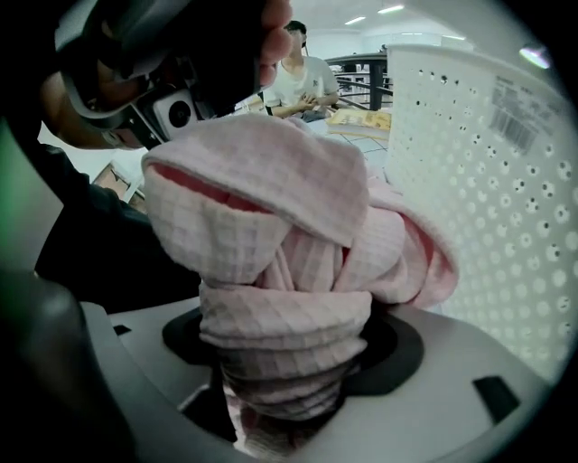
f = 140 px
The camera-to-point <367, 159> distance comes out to 258 millimetres.
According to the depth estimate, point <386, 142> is 271 millimetres from the camera.
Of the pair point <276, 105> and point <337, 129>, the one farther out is point <276, 105>.
